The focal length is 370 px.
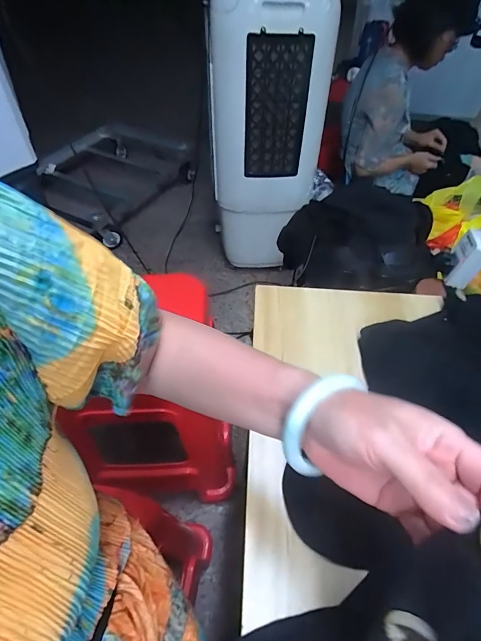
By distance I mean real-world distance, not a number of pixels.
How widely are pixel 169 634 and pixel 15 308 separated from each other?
1.363ft

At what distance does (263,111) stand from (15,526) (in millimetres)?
1211

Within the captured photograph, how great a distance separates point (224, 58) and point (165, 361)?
1102mm

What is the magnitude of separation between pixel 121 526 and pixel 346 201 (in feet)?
2.284

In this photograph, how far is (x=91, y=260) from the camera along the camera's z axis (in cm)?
20.8

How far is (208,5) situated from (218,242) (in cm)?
84.6

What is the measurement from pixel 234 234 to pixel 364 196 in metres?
0.740

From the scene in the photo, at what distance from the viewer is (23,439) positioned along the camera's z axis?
0.200m

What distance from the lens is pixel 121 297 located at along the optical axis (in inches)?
8.69

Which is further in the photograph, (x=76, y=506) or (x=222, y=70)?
(x=222, y=70)

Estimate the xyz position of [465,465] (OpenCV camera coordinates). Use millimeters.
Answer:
(114, 73, 179)

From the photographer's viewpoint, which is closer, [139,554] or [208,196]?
[139,554]

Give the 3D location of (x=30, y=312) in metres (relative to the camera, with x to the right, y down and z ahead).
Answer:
(-0.101, -0.003, 0.183)

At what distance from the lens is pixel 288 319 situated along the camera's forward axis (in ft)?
1.989

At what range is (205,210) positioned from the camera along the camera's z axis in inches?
74.26

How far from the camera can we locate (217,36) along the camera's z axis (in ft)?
3.513

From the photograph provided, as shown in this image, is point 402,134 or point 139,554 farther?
point 402,134

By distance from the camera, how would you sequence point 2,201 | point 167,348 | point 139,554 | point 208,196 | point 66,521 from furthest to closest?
point 208,196 → point 139,554 → point 167,348 → point 66,521 → point 2,201

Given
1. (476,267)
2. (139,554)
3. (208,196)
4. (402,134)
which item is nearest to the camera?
(139,554)

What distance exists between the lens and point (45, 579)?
198 millimetres

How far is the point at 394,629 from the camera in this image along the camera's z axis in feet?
0.592

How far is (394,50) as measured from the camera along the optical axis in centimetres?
125.2

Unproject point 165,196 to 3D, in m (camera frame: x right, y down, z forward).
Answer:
(-0.389, -0.647, 1.990)
